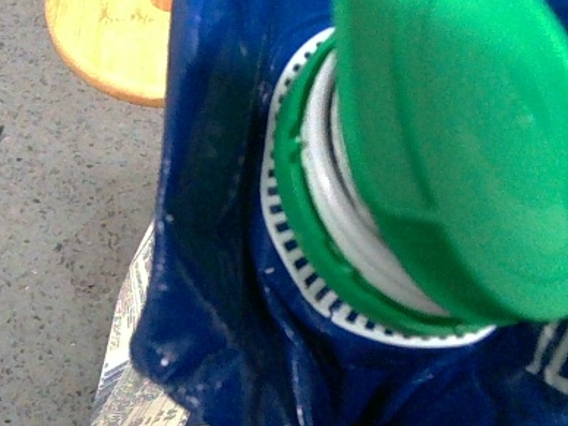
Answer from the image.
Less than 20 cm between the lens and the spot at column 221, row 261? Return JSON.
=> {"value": true}
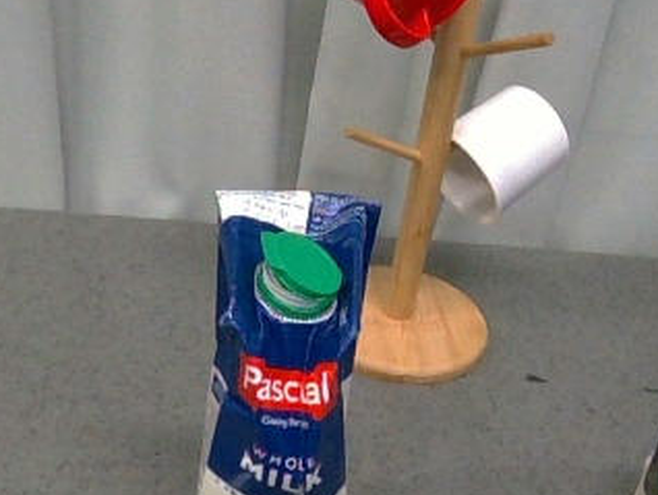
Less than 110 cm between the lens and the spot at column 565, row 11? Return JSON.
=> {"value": true}
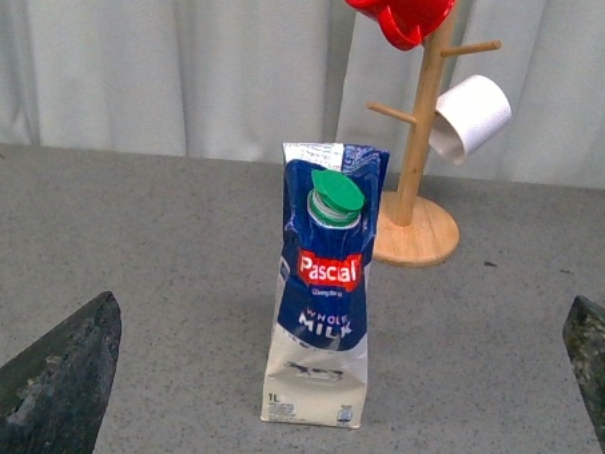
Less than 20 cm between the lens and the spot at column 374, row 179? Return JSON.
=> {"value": false}
